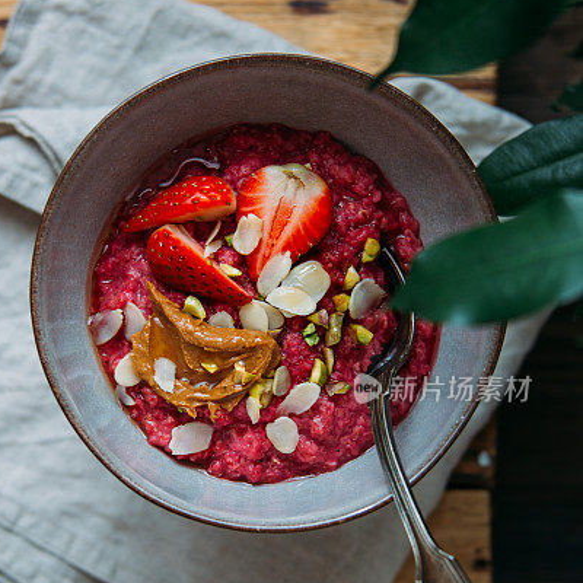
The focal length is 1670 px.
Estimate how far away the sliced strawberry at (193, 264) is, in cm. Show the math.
Edge pixels: (158, 227), (240, 307)
Real size: about 3.8 cm
Apparent size = sqrt((240 - 158)^2 + (307 - 227)^2) = 115 px
Depth = focal length * real size / apparent size = 1670 * 3.8 / 115 = 55.2 cm
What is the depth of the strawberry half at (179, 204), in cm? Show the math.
Edge pixels: (125, 222), (235, 204)
Real size: about 3.8 cm
Apparent size = sqrt((235 - 125)^2 + (222 - 204)^2) = 111 px
Depth = focal length * real size / apparent size = 1670 * 3.8 / 111 = 57.2 cm
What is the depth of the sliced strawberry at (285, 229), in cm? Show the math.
Edge pixels: (258, 169), (258, 278)
Real size: about 3.7 cm
Apparent size = 278 - 169 = 109 px
Depth = focal length * real size / apparent size = 1670 * 3.7 / 109 = 56.7 cm
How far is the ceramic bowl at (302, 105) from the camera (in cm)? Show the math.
Edge pixels: (32, 328), (506, 331)
Real size: about 16.0 cm
Apparent size = sqrt((506 - 32)^2 + (331 - 328)^2) = 474 px
Depth = focal length * real size / apparent size = 1670 * 16.0 / 474 = 56.4 cm
